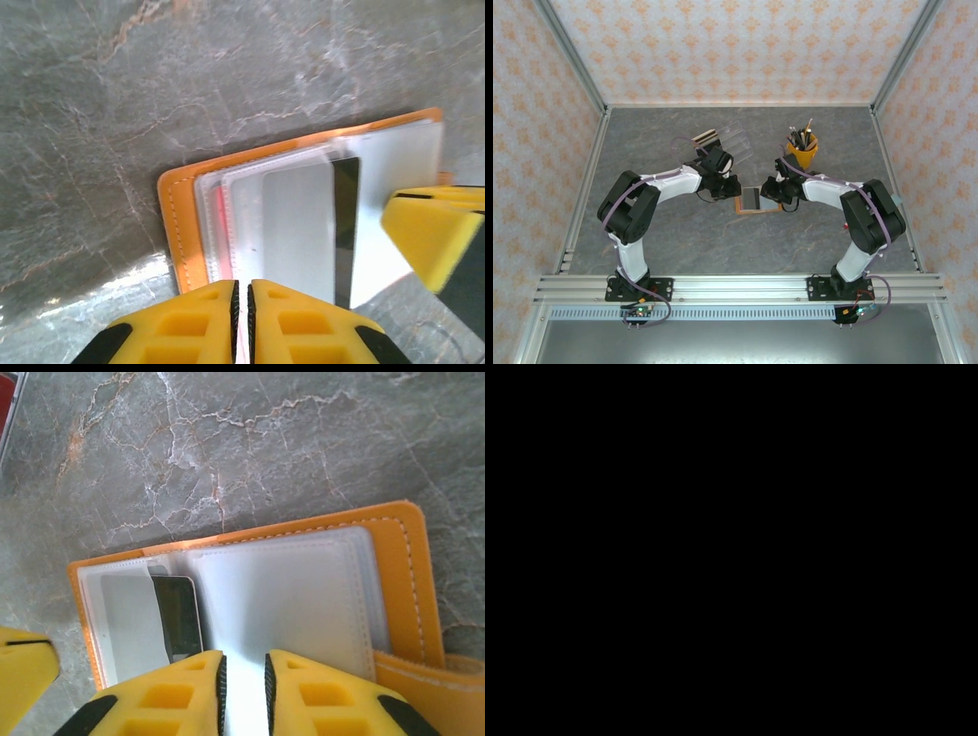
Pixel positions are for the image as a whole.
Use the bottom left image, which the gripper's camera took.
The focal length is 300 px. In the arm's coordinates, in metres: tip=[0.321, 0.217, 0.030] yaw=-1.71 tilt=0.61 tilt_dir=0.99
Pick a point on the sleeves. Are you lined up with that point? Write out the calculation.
Sleeves: pixel (280, 592)
Going straight down, the gripper lands at: (254, 656)
Gap right in the picture ≈ 0.009 m
Gap up in the picture ≈ 0.023 m
Picture right, in the arm's axes = (cos(yaw), sin(yaw)) = (cos(-1.71), sin(-1.71)) = (-0.139, -0.990)
Picture up, in the arm's axes = (-sin(yaw), cos(yaw)) = (0.990, -0.139)
Move = gap right · picture right + gap up · picture up = 0.009 · (-0.139, -0.990) + 0.023 · (0.990, -0.139) = (0.022, -0.012) m
Goal = tip + move = (0.321, 0.217) + (0.022, -0.012) = (0.343, 0.205) m
Length of the move = √(0.022² + (-0.012)²) = 0.025 m
Lined up (within 0.02 m)? 0.025 ≥ 0.02, so no
